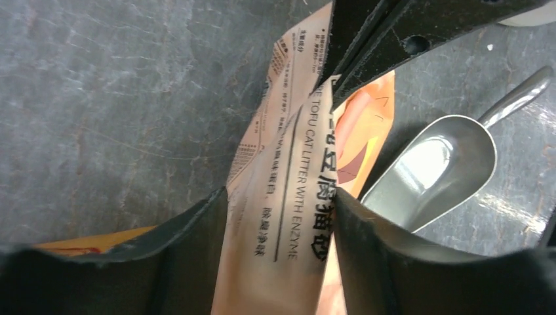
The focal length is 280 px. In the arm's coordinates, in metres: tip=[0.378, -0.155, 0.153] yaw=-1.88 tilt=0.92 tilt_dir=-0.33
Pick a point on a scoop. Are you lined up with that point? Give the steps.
Scoop: at (442, 167)
Spot straight below the gripper: (279, 193)
Gap right in the image ≈ 0.180 m
Gap up in the image ≈ 0.015 m
Image right, in the arm's axes = (cos(yaw), sin(yaw)) = (cos(-1.88), sin(-1.88)) = (-0.304, -0.953)
Image up, in the arm's axes = (-sin(yaw), cos(yaw)) = (0.953, -0.304)
Move = gap right × image right + gap up × image up = 0.180 × (-0.304, -0.953) + 0.015 × (0.953, -0.304) = (-0.040, -0.176) m
New position = tip + move = (0.378, -0.155) + (-0.040, -0.176) = (0.338, -0.331) m
Distance to move = √((-0.040)² + (-0.176)²) = 0.180 m
Lined up (within 0.02 m)? 0.180 ≥ 0.02, so no
